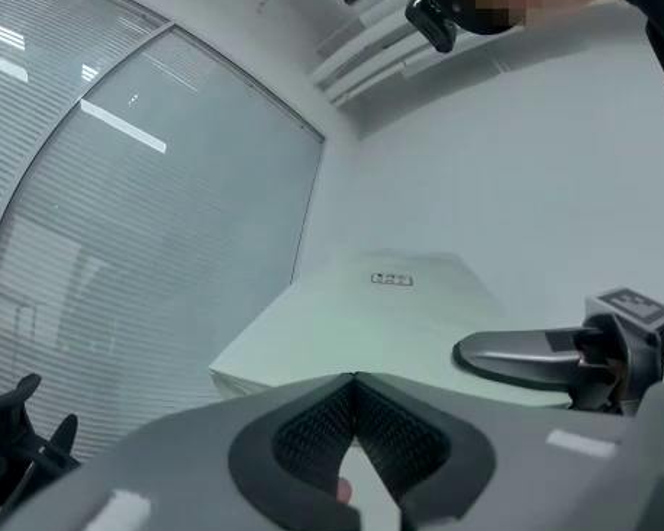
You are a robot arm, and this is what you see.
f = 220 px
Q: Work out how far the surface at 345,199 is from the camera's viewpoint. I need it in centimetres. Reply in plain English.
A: From the viewpoint of this photo, the surface at 345,199 is 132.7 cm away.
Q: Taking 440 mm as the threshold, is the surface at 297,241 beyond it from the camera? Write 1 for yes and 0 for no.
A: 1
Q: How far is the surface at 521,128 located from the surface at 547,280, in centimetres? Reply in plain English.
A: The straight-line distance between the surface at 521,128 and the surface at 547,280 is 70.2 cm.
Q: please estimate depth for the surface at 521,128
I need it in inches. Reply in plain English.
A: Relative to the camera, the surface at 521,128 sits at a depth of 26.2 in.
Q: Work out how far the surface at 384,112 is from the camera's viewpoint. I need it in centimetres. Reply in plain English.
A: The estimated depth of the surface at 384,112 from the camera is 139.4 cm.
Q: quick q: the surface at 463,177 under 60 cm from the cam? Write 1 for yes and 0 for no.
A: 0
